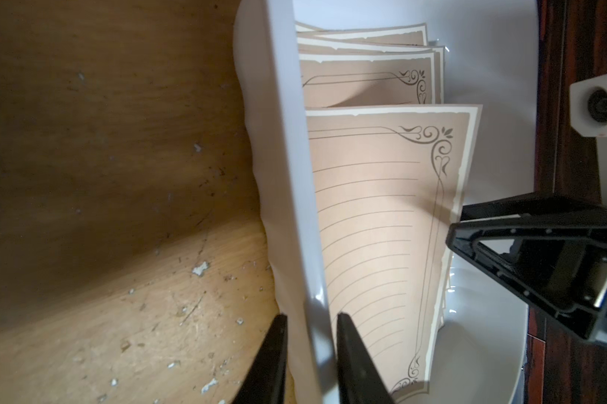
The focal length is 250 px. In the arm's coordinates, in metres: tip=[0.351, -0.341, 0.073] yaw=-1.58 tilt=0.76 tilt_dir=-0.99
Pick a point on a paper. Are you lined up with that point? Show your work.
Paper: at (343, 80)
Where the gripper would land, going straight down: (307, 325)
Gap right in the image ≈ 0.061 m
Gap up in the image ≈ 0.107 m
Image right, in the arm's axes = (cos(yaw), sin(yaw)) = (cos(-1.58), sin(-1.58)) = (-0.009, -1.000)
Image up, in the arm's axes = (-sin(yaw), cos(yaw)) = (1.000, -0.009)
Move = gap right × image right + gap up × image up = 0.061 × (-0.009, -1.000) + 0.107 × (1.000, -0.009) = (0.106, -0.062) m
Goal = tip + move = (0.351, -0.341) + (0.106, -0.062) = (0.457, -0.403) m
Length of the move = √(0.106² + (-0.062)²) = 0.123 m
Lined up (within 0.02 m)? 0.123 ≥ 0.02, so no
